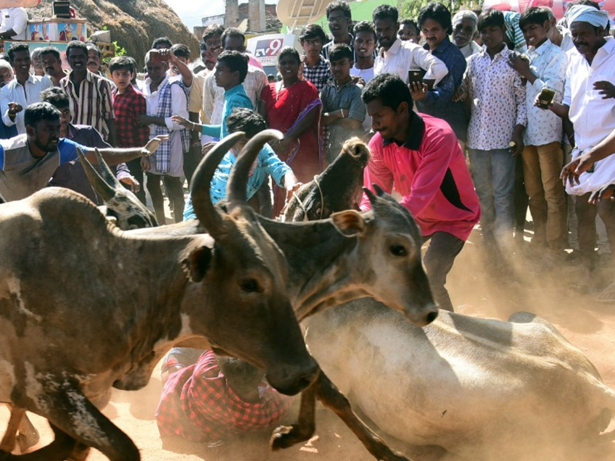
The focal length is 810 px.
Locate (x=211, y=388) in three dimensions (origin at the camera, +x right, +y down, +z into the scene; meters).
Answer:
(-0.58, 0.95, 4.83)

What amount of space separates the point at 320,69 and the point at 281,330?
20.5 ft

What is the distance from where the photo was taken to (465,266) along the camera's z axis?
8353 mm

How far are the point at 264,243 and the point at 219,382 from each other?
62.1 inches

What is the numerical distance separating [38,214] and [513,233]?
19.8ft

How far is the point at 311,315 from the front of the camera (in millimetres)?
4779

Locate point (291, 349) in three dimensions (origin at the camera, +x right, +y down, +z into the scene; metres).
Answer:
(-0.07, 0.50, 3.38)

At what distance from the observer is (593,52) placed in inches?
293

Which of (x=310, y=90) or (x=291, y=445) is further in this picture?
(x=310, y=90)

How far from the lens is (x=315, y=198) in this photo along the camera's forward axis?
5.23 meters

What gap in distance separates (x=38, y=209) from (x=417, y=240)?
197 cm

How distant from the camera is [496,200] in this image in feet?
27.1

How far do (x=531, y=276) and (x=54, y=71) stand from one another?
614cm

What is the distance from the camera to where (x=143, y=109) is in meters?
9.77

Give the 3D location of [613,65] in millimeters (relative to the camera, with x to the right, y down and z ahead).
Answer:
(2738, -1472, 7365)

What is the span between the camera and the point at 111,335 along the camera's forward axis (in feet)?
11.3

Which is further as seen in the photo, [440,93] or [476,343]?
[440,93]

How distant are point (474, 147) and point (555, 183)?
34.8 inches

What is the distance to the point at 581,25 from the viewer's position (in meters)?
7.31

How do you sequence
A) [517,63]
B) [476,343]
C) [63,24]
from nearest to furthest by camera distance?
[476,343]
[517,63]
[63,24]

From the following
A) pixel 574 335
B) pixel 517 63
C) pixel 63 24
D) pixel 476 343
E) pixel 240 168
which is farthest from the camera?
pixel 63 24

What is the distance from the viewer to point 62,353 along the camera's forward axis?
3379 mm

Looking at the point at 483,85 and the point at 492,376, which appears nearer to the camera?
the point at 492,376
